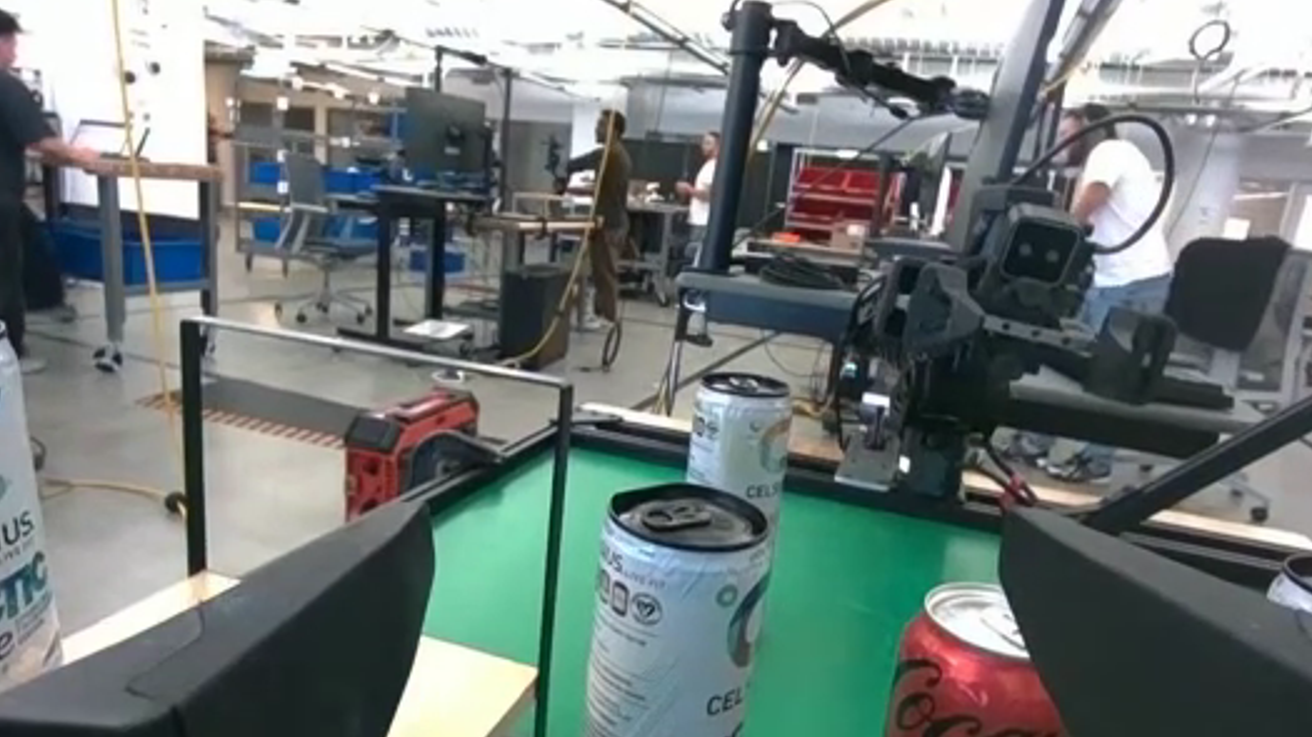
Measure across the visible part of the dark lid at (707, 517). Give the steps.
Physical size: about 5.2 cm
Opposite edges: (610, 509), (767, 523)
Size in pixels = sqrt((767 - 610)^2 + (523 - 509)^2) = 158 px
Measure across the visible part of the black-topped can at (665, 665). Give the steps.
Physical size: about 5.1 cm
Opposite edges: (592, 657), (748, 674)
Size in pixels = sqrt((748 - 592)^2 + (674 - 657)^2) = 157 px
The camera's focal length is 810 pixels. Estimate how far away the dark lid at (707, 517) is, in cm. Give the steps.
Distance = focal length * physical size / size in pixels = 810 * 5.2 / 158 = 26.7 cm
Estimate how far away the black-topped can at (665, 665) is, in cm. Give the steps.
Distance = focal length * physical size / size in pixels = 810 * 5.1 / 157 = 26.3 cm
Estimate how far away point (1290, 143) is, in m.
4.410
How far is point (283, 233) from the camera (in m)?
5.021
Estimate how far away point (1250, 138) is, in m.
4.446
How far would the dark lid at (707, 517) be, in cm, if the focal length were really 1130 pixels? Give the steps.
Distance = focal length * physical size / size in pixels = 1130 * 5.2 / 158 = 37.2 cm
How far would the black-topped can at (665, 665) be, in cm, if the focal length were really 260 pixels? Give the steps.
Distance = focal length * physical size / size in pixels = 260 * 5.1 / 157 = 8.4 cm
